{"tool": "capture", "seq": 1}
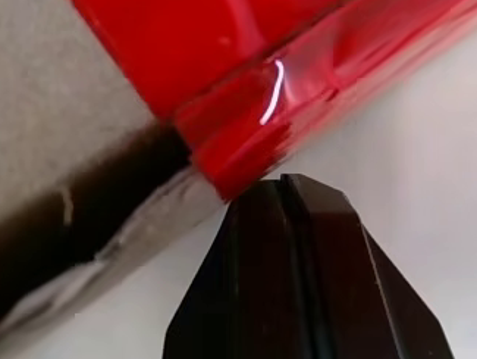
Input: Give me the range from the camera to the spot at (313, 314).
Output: 65 mm
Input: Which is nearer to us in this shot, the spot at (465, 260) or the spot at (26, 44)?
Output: the spot at (26, 44)
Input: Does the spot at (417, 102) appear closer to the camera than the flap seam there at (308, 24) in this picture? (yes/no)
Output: no
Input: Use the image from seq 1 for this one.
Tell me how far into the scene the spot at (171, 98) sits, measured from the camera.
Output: 68 mm
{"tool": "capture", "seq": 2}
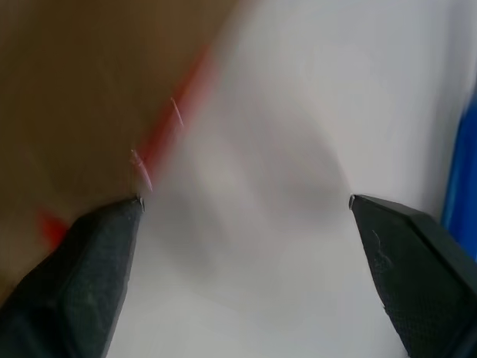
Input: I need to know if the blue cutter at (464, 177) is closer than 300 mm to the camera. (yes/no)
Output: yes
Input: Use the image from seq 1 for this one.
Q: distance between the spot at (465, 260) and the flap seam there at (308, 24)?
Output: 63 mm
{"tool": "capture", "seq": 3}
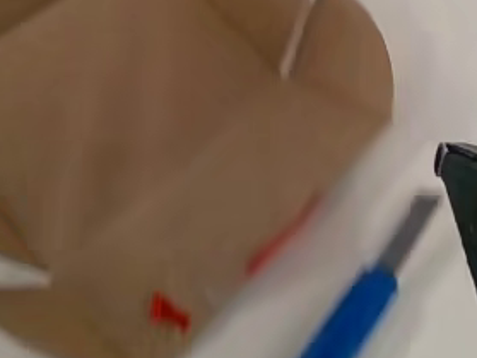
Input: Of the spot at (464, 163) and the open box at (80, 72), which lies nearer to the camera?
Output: the spot at (464, 163)
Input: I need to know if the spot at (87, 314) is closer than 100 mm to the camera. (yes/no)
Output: no
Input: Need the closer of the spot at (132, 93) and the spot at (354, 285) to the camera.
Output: the spot at (354, 285)
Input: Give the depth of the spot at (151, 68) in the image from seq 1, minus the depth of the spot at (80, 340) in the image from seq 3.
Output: -162 mm
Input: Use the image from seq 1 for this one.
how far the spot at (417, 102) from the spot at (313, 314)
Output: 60 mm
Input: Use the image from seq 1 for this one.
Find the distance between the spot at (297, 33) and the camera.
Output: 68 mm
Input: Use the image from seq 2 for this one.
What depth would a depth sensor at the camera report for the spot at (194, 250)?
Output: 114 mm
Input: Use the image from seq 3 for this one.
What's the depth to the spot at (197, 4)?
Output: 307 mm
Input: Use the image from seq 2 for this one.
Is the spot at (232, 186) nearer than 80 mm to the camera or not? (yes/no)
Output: no
